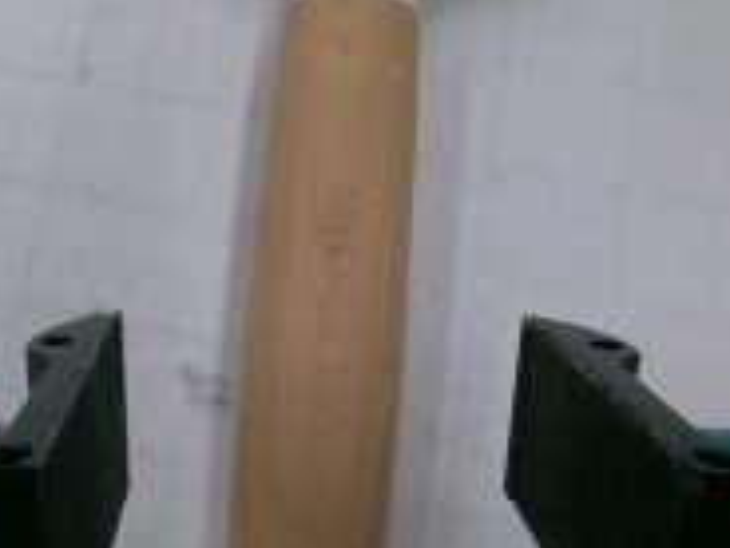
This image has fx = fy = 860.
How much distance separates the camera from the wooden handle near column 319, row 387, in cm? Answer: Roughly 12.1 cm
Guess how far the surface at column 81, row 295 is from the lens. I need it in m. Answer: Roughly 0.133 m
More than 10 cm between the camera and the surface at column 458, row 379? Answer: Yes
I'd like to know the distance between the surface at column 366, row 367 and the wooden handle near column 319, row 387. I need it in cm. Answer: Roughly 0.8 cm
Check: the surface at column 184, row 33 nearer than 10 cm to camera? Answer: No
